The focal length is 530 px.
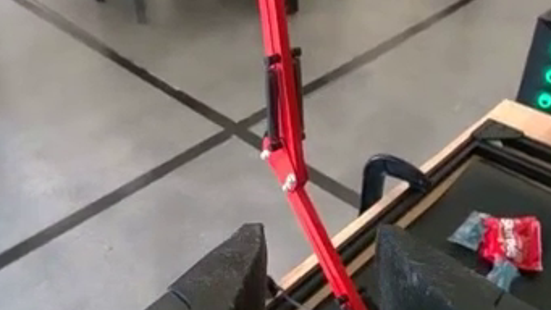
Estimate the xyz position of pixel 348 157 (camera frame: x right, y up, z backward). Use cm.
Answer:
(31.2, -1.1, -224.9)

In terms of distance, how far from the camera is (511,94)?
260.4cm

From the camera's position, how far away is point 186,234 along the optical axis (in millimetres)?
1921

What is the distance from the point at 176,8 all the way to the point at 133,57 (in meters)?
0.74

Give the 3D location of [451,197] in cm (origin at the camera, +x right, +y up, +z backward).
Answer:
(24.9, -6.1, -73.6)

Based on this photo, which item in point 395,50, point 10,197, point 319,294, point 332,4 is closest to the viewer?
point 319,294

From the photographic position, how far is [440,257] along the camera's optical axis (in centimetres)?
8.8

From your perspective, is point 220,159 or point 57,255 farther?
point 220,159

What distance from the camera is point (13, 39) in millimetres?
3409

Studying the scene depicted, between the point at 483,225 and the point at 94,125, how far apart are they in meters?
2.21

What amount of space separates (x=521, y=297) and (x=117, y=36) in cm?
321.7

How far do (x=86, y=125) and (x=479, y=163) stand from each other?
215.7cm

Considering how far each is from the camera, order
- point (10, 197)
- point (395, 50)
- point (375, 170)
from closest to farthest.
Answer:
point (375, 170)
point (10, 197)
point (395, 50)

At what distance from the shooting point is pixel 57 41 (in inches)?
132.23

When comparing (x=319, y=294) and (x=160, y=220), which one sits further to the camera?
(x=160, y=220)

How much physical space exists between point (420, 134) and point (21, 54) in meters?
2.46

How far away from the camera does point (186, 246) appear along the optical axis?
1875 mm

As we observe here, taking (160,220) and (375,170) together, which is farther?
(160,220)

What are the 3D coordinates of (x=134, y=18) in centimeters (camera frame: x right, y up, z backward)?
(-96.1, 93.4, -358.8)

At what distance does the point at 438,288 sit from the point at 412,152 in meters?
2.26

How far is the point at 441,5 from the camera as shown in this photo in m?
3.54

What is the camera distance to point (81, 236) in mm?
1941

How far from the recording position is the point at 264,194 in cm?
208.5
